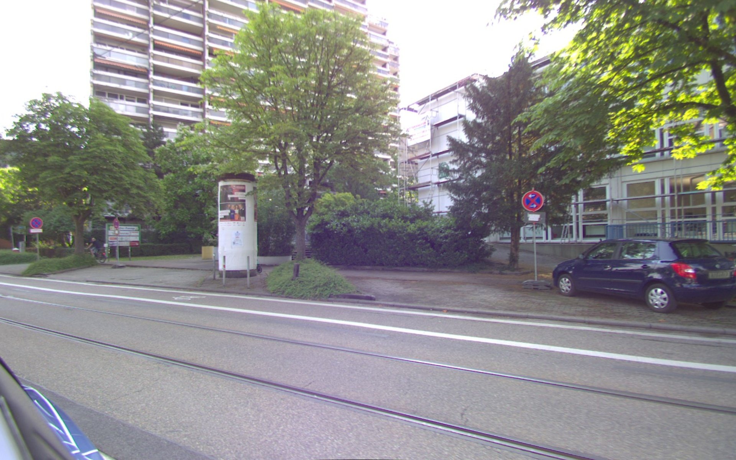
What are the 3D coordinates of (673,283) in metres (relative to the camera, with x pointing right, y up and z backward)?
(6.31, -1.07, -7.75)

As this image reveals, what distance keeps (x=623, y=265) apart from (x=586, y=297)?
1.07m

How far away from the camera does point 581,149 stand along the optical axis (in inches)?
493

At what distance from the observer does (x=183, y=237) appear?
39.3 metres

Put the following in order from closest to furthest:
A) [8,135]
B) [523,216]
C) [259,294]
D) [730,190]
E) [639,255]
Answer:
[639,255], [259,294], [523,216], [730,190], [8,135]

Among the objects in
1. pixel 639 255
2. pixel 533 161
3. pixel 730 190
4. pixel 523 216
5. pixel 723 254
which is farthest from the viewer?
pixel 730 190

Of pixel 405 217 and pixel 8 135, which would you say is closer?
pixel 405 217

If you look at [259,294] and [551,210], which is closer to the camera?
[259,294]

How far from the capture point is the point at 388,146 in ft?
44.8

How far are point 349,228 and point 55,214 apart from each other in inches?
1304

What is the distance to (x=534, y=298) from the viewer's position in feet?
29.6

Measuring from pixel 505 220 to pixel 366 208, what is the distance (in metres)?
7.59

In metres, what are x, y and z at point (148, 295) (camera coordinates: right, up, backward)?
(-6.00, -1.83, -10.75)

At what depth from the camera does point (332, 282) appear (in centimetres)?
1040

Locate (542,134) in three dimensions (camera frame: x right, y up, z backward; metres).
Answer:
(6.22, 3.17, -13.24)

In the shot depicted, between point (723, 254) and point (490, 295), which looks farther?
point (490, 295)

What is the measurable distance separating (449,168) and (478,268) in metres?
12.6

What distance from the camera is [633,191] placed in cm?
1796

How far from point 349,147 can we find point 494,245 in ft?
23.3

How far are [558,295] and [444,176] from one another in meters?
17.4

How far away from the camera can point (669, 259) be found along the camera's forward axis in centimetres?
784

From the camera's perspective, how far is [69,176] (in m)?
22.9

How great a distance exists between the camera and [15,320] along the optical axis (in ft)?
24.5
